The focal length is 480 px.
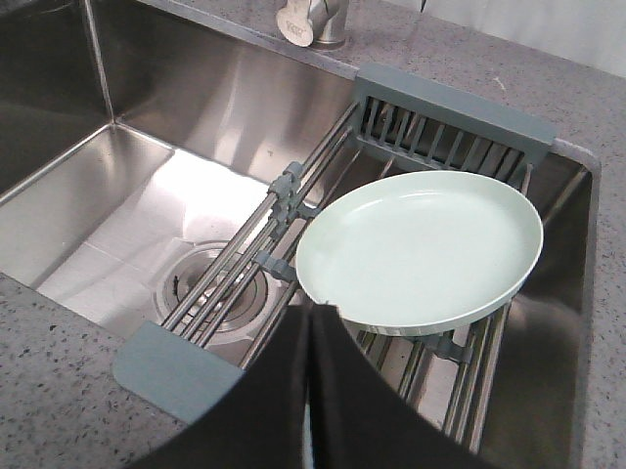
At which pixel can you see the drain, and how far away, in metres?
(184, 280), 0.536 metres

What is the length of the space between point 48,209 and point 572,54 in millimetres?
635

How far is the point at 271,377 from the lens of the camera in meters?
0.083

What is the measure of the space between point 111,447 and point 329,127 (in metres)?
0.403

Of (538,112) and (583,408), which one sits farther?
(538,112)

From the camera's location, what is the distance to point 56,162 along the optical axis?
0.625 meters

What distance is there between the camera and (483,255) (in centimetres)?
35.7

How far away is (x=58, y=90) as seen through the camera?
594 mm

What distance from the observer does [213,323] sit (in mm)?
316

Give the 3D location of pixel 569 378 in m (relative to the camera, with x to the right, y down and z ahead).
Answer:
(0.148, 0.094, 0.285)

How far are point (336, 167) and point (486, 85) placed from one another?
0.571ft

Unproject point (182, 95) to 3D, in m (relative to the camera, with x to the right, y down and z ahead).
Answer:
(-0.163, -0.153, 0.608)

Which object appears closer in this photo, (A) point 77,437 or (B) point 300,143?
(A) point 77,437

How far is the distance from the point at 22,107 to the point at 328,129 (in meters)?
0.349

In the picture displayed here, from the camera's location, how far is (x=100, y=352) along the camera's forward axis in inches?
9.64

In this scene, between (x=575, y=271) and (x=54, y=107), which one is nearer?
(x=575, y=271)

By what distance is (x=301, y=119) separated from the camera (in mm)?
555

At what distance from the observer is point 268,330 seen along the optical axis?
357 mm
